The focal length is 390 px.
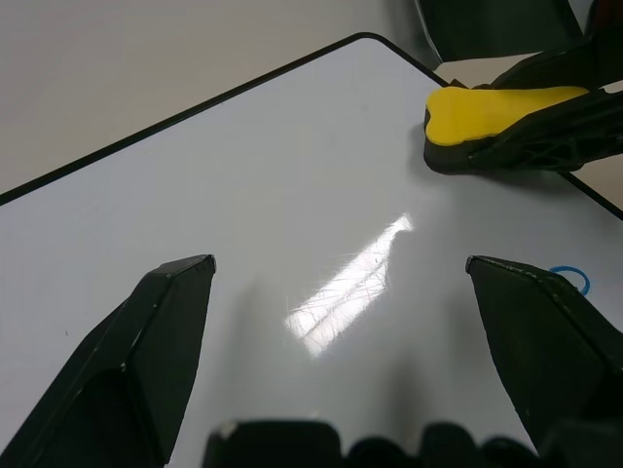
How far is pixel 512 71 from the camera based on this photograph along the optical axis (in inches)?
6.77

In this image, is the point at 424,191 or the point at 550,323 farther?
the point at 424,191

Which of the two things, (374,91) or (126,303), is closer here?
(126,303)

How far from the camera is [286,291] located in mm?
138

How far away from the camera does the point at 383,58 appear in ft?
0.710

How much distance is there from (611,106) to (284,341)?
13.6cm

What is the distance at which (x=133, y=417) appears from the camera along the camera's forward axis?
0.208 ft

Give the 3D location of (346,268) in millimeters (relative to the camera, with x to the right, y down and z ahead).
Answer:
(13, 12, 145)

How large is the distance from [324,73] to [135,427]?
0.624 ft

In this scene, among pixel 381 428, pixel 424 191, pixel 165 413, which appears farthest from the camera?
pixel 424 191

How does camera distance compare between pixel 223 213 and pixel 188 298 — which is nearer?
pixel 188 298

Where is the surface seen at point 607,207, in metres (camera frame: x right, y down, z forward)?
(0.134, -0.013, 0.171)

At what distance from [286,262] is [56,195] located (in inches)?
3.65

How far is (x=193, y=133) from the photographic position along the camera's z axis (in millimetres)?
171

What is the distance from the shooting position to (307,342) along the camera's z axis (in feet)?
0.421

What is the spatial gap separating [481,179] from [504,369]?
11.4cm

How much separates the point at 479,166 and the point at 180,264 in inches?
5.31

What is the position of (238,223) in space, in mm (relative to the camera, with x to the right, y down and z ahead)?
(-28, -5, 149)

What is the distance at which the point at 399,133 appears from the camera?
189 millimetres

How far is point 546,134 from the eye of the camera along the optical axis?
14.2cm

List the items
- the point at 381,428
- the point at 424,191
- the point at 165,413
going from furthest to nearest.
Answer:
the point at 424,191, the point at 381,428, the point at 165,413

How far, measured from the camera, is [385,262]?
148 mm

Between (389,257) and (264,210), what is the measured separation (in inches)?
2.09
